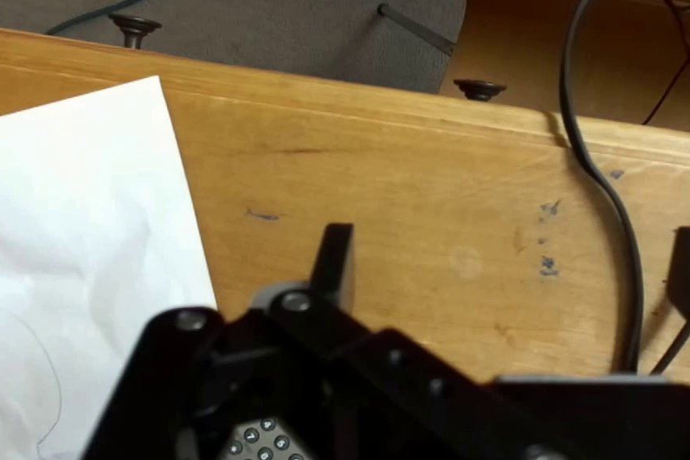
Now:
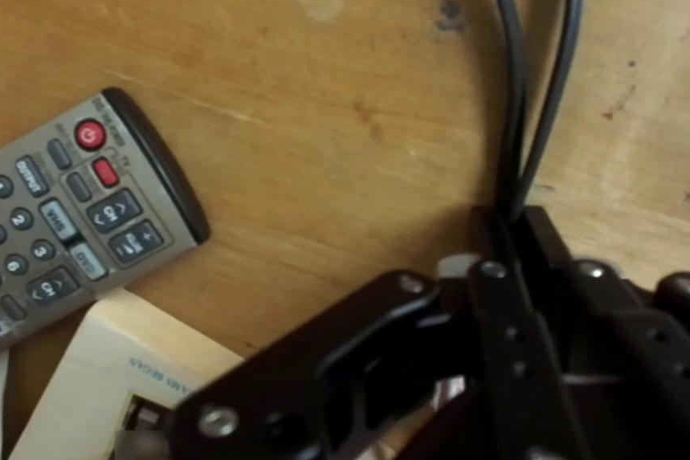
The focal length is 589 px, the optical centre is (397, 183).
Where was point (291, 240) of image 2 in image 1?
hidden
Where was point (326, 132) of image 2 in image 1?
[479, 345]
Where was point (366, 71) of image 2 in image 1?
[500, 304]
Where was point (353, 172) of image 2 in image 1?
[498, 367]
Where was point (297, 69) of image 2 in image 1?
[457, 309]
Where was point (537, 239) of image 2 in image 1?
on the gripper
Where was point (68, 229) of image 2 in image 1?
hidden
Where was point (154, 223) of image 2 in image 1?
hidden
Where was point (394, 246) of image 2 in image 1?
hidden
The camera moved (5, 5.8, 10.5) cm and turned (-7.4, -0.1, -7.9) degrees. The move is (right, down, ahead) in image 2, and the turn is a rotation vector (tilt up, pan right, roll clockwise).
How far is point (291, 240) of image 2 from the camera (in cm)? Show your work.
In image 1: hidden, so can't triangulate
Depth ≈ 17.9 cm
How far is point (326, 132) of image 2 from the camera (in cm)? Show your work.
In image 1: (479, 345)
Lens distortion: small
Without the rotation = (479, 345) rotated by (7.4, 0.1, 7.9) degrees = (461, 275)
Parallax in y = 275 - 132 = 143 px
Pixels from centre = 275 - 183 = 92 px
Depth = (focal length * move down - pixels from centre * move ahead) / parallax = (589 * 5.8 - 92 * 10.5) / 143 = (3416.2 - 966) / 143 = 2450.2 / 143 = 17.1 cm
